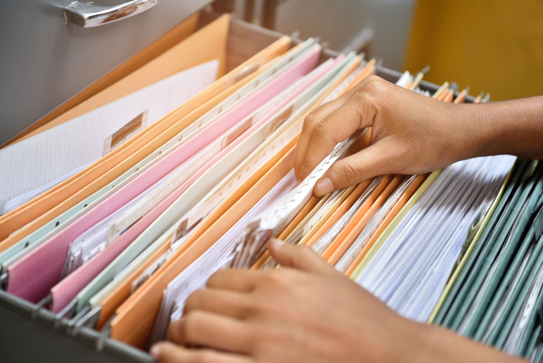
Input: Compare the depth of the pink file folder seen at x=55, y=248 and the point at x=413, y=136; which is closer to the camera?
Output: pink file folder seen at x=55, y=248
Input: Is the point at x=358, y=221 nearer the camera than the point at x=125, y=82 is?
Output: Yes
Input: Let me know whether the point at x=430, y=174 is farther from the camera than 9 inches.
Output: Yes
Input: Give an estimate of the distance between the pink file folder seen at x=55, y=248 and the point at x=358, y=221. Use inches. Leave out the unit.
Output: 9.2
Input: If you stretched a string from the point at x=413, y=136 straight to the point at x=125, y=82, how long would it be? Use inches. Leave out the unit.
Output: 11.9
